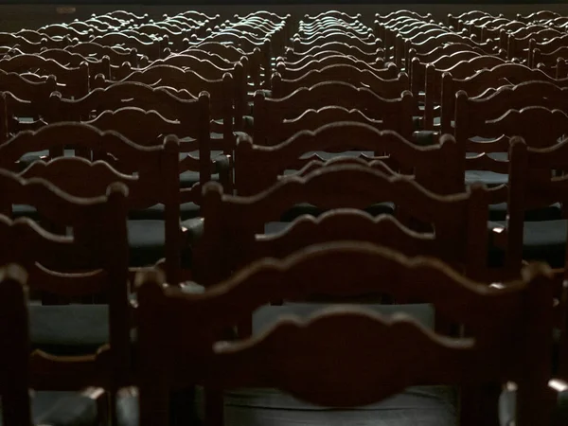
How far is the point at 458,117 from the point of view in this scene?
10.8ft

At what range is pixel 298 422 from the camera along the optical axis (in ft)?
6.37

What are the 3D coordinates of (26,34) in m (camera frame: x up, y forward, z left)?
(1.51, 7.57, 2.18)

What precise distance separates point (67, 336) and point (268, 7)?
1124 cm

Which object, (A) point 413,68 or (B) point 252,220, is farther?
(A) point 413,68

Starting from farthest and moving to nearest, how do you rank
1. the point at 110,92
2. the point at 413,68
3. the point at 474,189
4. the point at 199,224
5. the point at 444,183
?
the point at 413,68
the point at 110,92
the point at 199,224
the point at 444,183
the point at 474,189

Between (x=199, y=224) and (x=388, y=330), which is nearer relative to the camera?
(x=388, y=330)

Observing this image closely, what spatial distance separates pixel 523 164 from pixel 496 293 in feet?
3.86

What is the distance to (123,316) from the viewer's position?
5.74 ft

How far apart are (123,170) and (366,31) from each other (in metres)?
5.60

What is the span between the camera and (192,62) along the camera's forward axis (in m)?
4.52

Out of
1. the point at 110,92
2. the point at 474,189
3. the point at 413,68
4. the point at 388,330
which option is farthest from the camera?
the point at 413,68

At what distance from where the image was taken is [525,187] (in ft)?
7.89

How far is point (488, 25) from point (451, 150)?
6.72 metres

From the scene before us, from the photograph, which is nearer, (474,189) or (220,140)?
(474,189)

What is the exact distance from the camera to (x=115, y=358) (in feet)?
5.74

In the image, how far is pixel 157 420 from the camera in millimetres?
1342

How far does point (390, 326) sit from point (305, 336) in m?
0.12

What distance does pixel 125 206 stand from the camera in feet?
5.94

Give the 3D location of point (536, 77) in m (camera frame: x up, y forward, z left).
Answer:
(0.61, 4.05, -1.14)

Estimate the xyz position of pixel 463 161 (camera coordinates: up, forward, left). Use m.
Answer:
(0.17, 2.91, -0.58)

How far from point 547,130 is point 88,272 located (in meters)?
1.65

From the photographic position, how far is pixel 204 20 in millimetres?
10523
